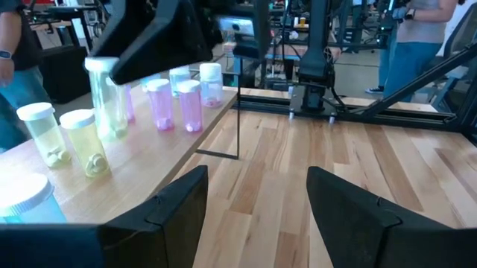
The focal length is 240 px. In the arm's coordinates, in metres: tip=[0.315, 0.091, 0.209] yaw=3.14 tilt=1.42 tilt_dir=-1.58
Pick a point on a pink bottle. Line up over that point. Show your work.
Pink bottle: pixel (188, 86)
Going straight down, the gripper lands: below the picture
Error right in the picture ≈ -0.068 m
Error up in the picture ≈ 0.178 m
Picture right, in the arm's axes = (cos(yaw), sin(yaw)) = (cos(3.14), sin(3.14)) = (-1.000, 0.002)
Picture up, in the arm's axes = (-sin(yaw), cos(yaw)) = (-0.002, -1.000)
Move = error right × picture right + error up × picture up = -0.068 × (-1.000, 0.002) + 0.178 × (-0.002, -1.000) = (0.068, -0.178) m
New position = tip + move = (0.315, 0.091) + (0.068, -0.178) = (0.383, -0.087) m
Distance to move = √(0.068² + (-0.178)²) = 0.191 m
Lined up to begin with (within 0.02 m)? 0.191 ≥ 0.02, so no
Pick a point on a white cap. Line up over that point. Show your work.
White cap: pixel (27, 190)
Going straight down, the gripper lands: below the picture
Error right in the picture ≈ -0.123 m
Error up in the picture ≈ 0.011 m
Picture right, in the arm's axes = (cos(yaw), sin(yaw)) = (cos(3.14), sin(3.14)) = (-1.000, 0.002)
Picture up, in the arm's axes = (-sin(yaw), cos(yaw)) = (-0.002, -1.000)
Move = error right × picture right + error up × picture up = -0.123 × (-1.000, 0.002) + 0.011 × (-0.002, -1.000) = (0.123, -0.011) m
New position = tip + move = (0.315, 0.091) + (0.123, -0.011) = (0.438, 0.080) m
Distance to move = √(0.123² + (-0.011)²) = 0.123 m
Lined up to begin with (within 0.02 m)? 0.123 ≥ 0.02, so no
